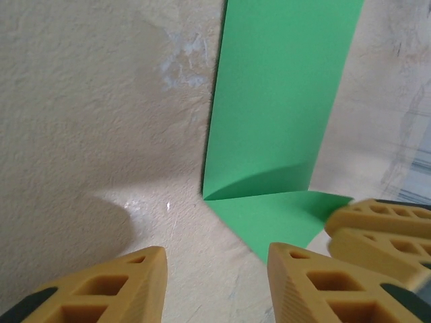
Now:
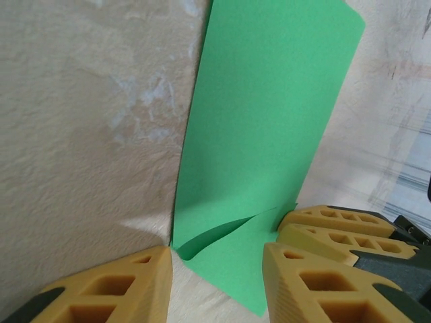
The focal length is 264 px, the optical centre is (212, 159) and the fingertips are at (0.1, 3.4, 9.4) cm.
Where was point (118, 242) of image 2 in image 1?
[165, 171]
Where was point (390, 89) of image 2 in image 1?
[397, 67]
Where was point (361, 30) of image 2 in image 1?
[361, 2]
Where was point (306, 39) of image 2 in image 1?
[311, 10]
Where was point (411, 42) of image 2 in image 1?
[415, 21]
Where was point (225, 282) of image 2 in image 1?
[250, 235]
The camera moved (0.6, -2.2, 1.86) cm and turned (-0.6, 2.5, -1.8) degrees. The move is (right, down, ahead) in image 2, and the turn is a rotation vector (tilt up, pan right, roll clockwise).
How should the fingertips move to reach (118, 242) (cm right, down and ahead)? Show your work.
Match in image 1: (165, 171)
Lens distortion: small
Without the rotation = (165, 171) rotated by (0.6, -2.5, 1.8) degrees = (153, 167)
Shift in y = 167 − 242 = -75 px
Pixels from centre = 167 − 159 = 8 px
Depth = (focal length × move down − pixels from centre × move ahead) ÷ shift = (264 × (-2.2) − 8 × 1.86) ÷ (-75) = (-580.8 − 14.88) ÷ (-75) = -595.68 ÷ (-75) = 7.9 cm
Right of the camera = (x − centre x) × depth ÷ focal length = (118 − 212) × 7.9 ÷ 264 = -2.8 cm
Down from the camera = (y − centre y) × depth ÷ focal length = (242 − 159) × 7.9 ÷ 264 = 2.5 cm
From the fingertips = (right, down, depth) − fingertips = (-2.8, 2.5, 7.9) − (0.1, 3.4, 9.4) = (-2.9, -0.9, -1.5) cm
Between the fingers? maybe
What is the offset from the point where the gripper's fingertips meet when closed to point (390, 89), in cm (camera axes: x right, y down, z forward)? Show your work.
Match in image 1: (397, 67)
Lens distortion: small
Without the rotation = (397, 67) rotated by (0.6, -2.5, 1.8) degrees = (384, 72)
Shift in y = 72 − 89 = -17 px
Pixels from centre = 72 − 159 = -87 px
Depth = (focal length × move down − pixels from centre × move ahead) ÷ shift = (264 × (-2.2) − (-87) × 1.86) ÷ (-17) = (-580.8 − (-161.82)) ÷ (-17) = -418.98 ÷ (-17) = 24.6 cm
Right of the camera ≈ 16.9 cm
Down from the camera ≈ -6.6 cm
From the fingertips = (right, down, depth) − fingertips = (16.9, -6.6, 24.6) − (0.1, 3.4, 9.4) = (16.8, -10.0, 15.2) cm
Between the fingers? no
